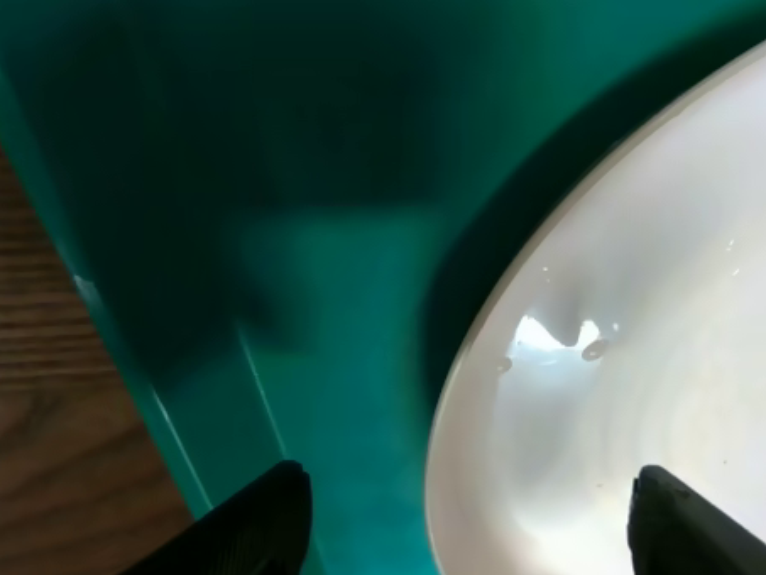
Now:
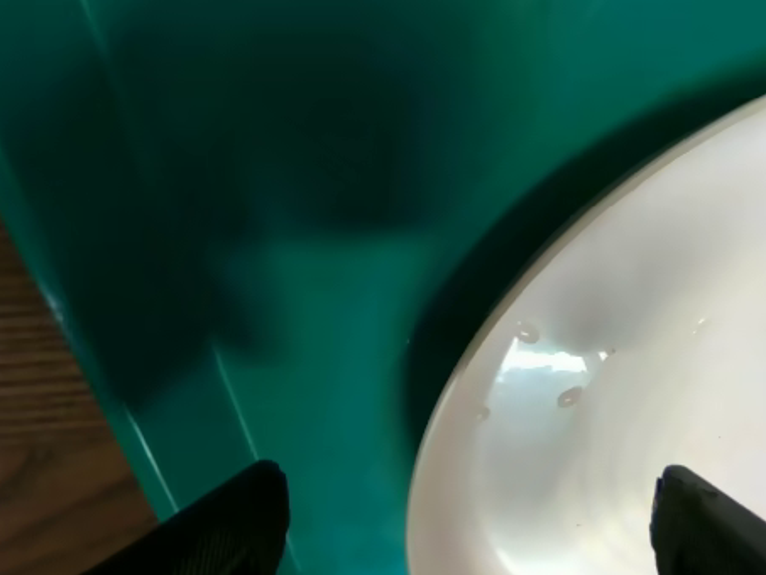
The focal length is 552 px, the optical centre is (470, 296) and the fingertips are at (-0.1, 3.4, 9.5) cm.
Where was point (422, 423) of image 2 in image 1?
[435, 397]
